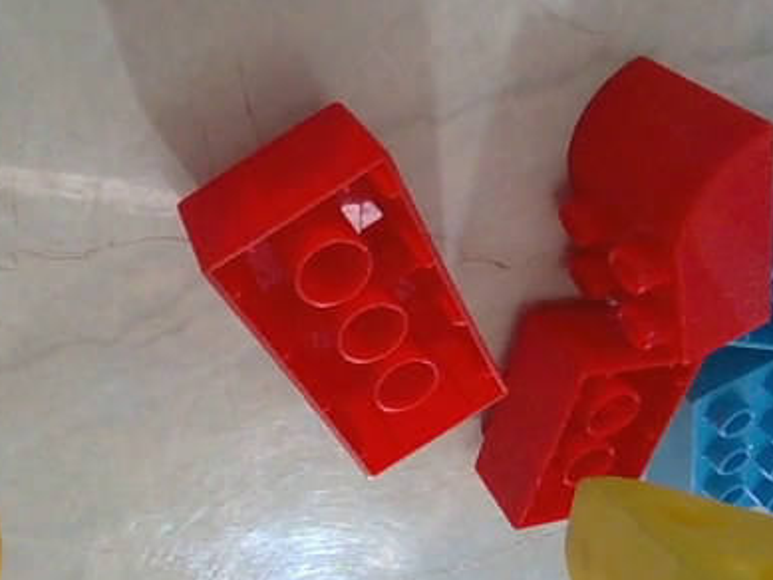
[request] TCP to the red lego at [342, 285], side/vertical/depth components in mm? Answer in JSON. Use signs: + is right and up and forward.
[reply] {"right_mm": 10, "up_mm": 9, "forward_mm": 39}
